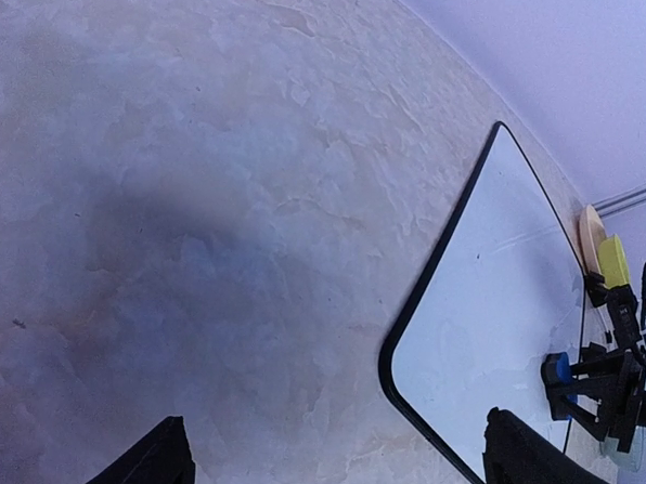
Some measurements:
which nearer the blue eraser at column 555, row 369 or point column 585, row 285: the blue eraser at column 555, row 369
point column 453, row 341 depth (from camera): 0.252 metres
point column 448, row 421 distance from lens: 0.225 metres
how much farther point column 472, row 254 is than point column 133, row 237: 0.155 metres
point column 599, row 421 z-depth: 0.258 metres
d(the blue eraser at column 555, row 369, point column 453, row 341): 0.162 metres
